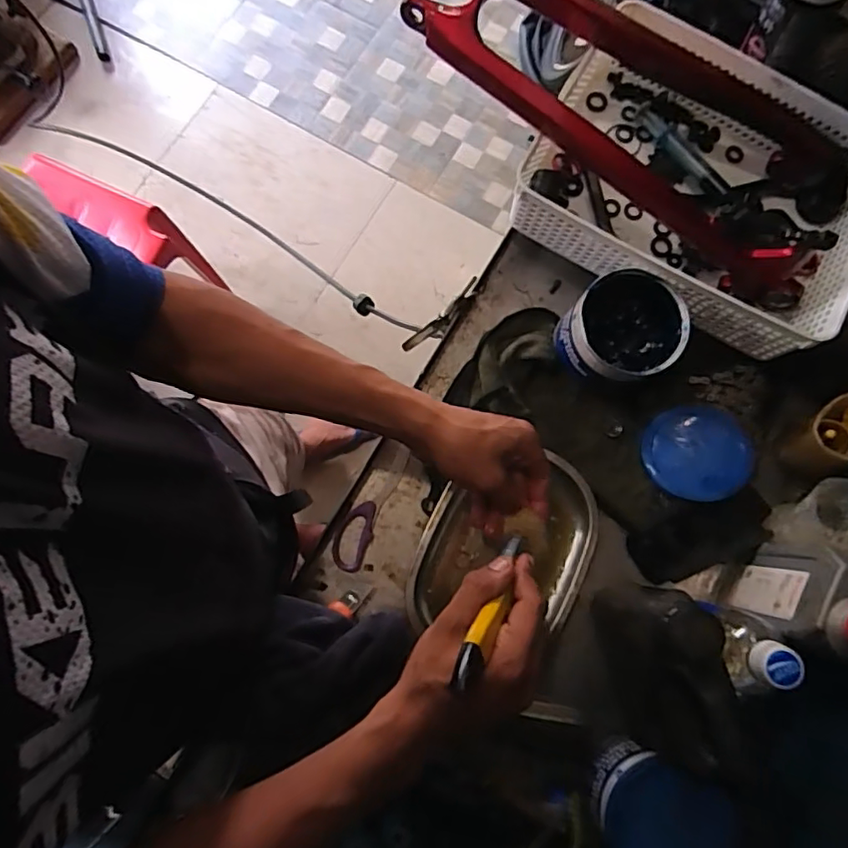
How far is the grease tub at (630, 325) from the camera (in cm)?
56.4
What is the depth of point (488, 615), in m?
0.40
